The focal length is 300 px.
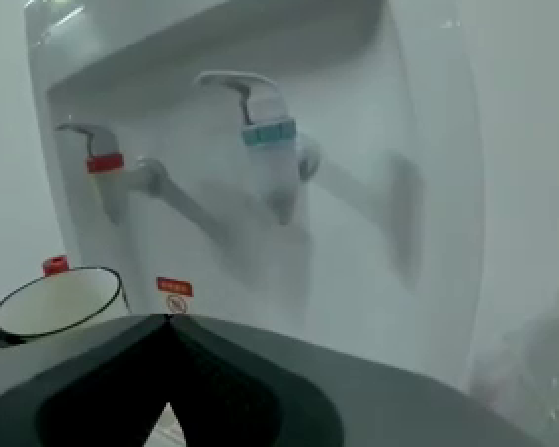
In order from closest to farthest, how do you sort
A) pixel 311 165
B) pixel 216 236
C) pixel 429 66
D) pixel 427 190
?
1. pixel 429 66
2. pixel 427 190
3. pixel 311 165
4. pixel 216 236

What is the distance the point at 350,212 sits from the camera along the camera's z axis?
17.9 cm

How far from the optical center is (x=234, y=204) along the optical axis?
0.648 ft

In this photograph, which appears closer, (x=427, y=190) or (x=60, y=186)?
(x=427, y=190)

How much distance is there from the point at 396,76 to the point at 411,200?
0.206ft

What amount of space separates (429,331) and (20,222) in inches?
28.23

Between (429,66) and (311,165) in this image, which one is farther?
(311,165)

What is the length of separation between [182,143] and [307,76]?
0.304ft

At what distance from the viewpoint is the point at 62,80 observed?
0.159m

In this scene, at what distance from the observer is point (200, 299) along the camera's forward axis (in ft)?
0.760

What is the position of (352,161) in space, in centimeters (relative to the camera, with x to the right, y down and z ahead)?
(4.1, -3.3, 16.8)

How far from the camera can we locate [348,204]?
0.583ft

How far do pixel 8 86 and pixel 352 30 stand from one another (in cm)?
71.6

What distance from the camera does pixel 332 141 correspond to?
0.167 metres

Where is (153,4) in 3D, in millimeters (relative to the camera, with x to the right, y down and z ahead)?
(-64, -122, 128)

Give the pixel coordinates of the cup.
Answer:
[56, 299]

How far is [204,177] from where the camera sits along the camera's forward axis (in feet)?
0.640

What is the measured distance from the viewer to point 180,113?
0.182 m
